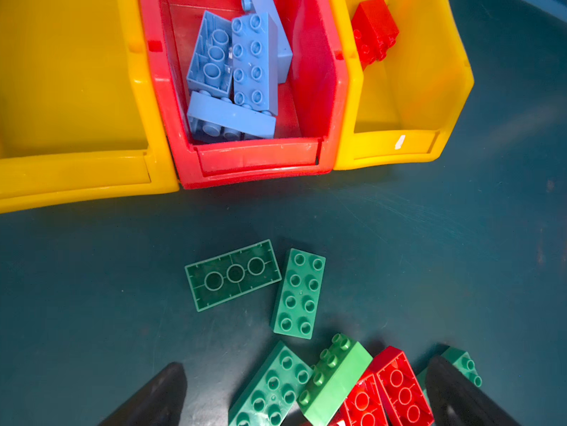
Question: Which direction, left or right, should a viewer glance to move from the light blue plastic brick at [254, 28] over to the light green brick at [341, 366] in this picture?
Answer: right

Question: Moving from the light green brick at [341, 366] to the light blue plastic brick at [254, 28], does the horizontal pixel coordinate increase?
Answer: no

